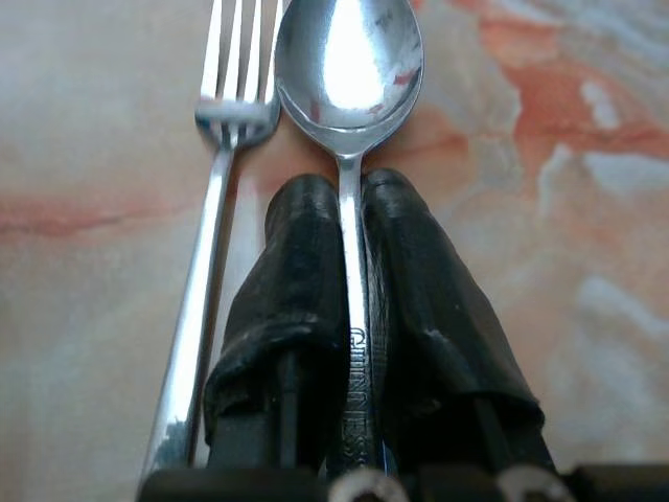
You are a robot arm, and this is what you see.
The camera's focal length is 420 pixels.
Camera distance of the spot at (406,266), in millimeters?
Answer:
71
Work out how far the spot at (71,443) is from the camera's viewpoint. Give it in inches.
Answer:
3
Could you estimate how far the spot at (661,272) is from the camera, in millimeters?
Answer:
117
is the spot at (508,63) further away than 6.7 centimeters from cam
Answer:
yes
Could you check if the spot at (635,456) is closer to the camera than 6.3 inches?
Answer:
yes
